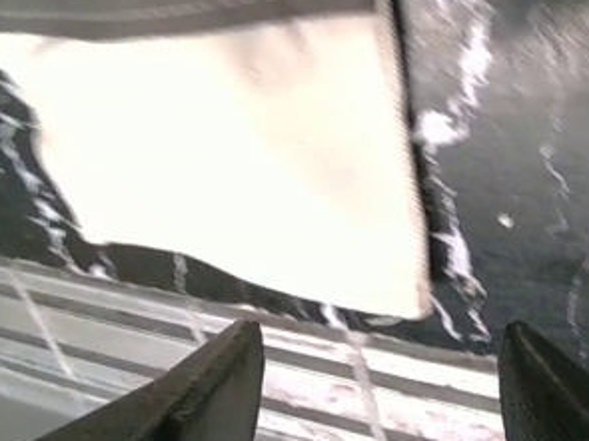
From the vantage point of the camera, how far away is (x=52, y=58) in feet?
0.735

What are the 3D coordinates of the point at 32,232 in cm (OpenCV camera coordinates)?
(-9.9, 0.5, 31.3)

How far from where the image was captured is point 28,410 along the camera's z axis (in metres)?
0.409

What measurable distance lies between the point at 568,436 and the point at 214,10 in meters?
0.133

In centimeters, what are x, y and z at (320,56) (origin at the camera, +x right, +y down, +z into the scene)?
(0.6, -3.9, 18.7)

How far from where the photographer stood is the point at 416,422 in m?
0.267

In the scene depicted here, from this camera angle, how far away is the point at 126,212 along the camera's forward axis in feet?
0.870

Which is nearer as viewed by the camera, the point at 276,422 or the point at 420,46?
the point at 420,46

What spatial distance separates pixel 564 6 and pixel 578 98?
0.021 meters

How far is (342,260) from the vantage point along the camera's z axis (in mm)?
229

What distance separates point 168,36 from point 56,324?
188 mm

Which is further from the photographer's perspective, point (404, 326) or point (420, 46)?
point (404, 326)

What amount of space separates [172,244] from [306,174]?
7.1 cm

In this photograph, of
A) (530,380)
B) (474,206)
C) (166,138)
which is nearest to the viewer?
(530,380)

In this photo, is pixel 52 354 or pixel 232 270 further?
pixel 52 354

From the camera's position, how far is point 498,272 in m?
0.210

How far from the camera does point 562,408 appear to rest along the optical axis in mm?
96

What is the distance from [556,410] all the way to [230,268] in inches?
6.73

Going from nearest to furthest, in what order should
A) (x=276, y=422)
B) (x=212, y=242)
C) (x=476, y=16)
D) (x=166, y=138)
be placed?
(x=476, y=16), (x=166, y=138), (x=212, y=242), (x=276, y=422)

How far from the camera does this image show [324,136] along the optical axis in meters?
0.202

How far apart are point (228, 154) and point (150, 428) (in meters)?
0.135

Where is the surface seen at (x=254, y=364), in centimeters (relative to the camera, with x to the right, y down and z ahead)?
(-0.7, 2.5, 13.5)

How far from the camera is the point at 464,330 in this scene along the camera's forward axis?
0.754 feet
